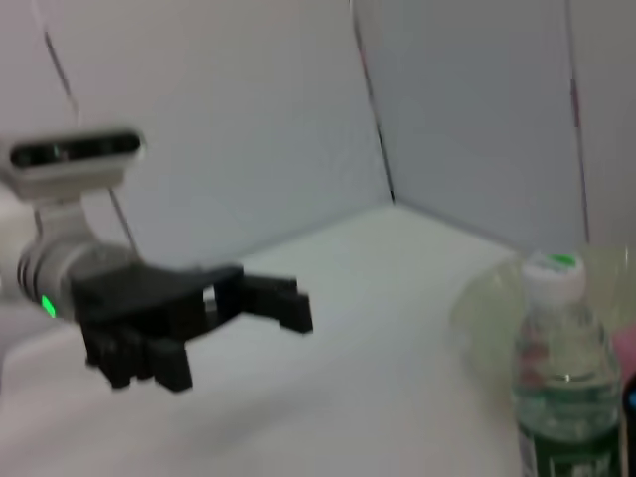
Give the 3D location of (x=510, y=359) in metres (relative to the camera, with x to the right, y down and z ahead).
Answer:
(0.156, 0.100, 0.508)

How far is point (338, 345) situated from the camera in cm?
61.5

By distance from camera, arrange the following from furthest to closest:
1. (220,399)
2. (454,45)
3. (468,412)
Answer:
(454,45)
(220,399)
(468,412)

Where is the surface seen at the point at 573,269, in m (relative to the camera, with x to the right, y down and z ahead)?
(0.130, 0.016, 0.315)

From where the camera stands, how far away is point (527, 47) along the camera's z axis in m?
0.581

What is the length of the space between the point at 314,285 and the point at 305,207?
208 millimetres

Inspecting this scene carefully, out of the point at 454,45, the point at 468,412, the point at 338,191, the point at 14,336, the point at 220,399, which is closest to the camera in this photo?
the point at 468,412

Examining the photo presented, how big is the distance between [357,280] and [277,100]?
295mm

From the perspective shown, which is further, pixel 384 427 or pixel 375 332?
pixel 375 332

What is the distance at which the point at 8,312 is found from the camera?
0.792m

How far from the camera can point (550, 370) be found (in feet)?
1.105

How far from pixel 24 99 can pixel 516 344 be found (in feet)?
2.138

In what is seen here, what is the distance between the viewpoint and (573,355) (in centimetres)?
32.8

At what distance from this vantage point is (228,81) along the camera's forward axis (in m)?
0.823

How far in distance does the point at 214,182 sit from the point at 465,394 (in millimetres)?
494

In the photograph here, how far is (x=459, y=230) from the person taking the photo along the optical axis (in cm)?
80.8

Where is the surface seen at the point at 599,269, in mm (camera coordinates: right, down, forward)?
(256, 28, 566)

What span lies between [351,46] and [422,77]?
16.0cm

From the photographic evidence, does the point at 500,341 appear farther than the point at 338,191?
No

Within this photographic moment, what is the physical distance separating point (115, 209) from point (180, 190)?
3.50 inches

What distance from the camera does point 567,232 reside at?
63.5 centimetres

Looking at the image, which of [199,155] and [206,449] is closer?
[206,449]

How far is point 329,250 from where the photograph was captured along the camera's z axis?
839 millimetres
